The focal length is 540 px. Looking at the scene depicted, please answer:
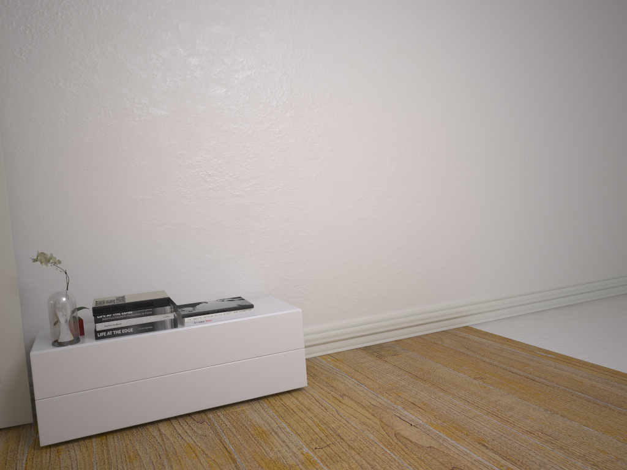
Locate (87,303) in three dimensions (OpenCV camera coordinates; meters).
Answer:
(-1.27, 0.35, 2.79)

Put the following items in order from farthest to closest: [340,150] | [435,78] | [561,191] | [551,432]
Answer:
[561,191] → [435,78] → [340,150] → [551,432]

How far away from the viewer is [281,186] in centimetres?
320

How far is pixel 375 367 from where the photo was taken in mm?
3051

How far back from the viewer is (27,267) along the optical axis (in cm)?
266

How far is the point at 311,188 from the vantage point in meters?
3.28

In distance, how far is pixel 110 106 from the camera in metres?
2.79

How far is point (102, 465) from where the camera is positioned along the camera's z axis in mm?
2106

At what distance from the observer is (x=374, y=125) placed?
345 cm

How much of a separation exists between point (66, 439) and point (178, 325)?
645mm

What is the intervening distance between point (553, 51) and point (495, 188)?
117 cm

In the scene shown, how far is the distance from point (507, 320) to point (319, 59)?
7.39ft

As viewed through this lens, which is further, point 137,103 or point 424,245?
point 424,245

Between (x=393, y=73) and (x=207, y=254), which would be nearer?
(x=207, y=254)

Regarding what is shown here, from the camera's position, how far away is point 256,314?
8.78 ft

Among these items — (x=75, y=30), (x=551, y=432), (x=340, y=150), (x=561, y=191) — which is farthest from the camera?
(x=561, y=191)

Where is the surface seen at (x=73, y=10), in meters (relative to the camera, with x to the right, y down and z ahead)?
(-1.31, -1.12, 2.70)

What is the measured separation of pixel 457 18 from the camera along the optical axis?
145 inches

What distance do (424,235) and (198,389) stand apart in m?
1.81

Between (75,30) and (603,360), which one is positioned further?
(603,360)

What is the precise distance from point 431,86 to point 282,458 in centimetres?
255

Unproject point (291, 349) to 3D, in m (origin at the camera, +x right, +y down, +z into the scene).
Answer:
(-0.22, 0.57, 2.71)

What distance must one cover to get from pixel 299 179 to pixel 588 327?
214cm
